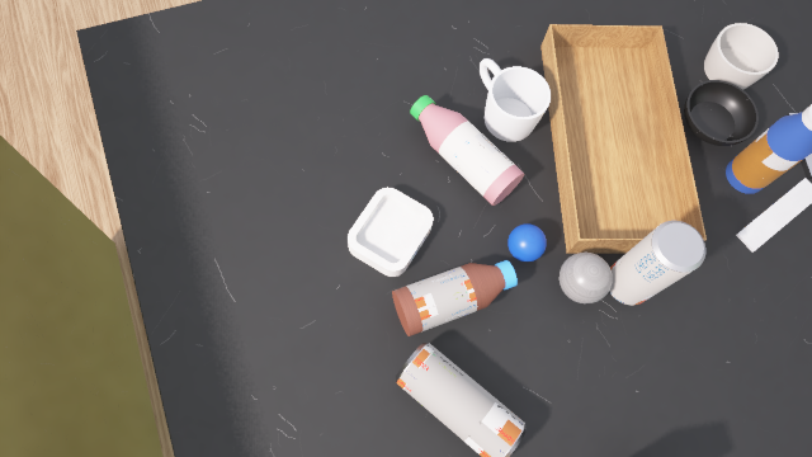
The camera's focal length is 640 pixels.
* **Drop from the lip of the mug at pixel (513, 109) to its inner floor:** 5.7 cm
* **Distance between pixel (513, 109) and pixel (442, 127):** 12.0 cm
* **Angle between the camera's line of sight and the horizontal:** 69°
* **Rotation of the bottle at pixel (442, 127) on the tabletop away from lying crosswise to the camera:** 47°
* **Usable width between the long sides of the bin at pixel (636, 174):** 14.2 cm
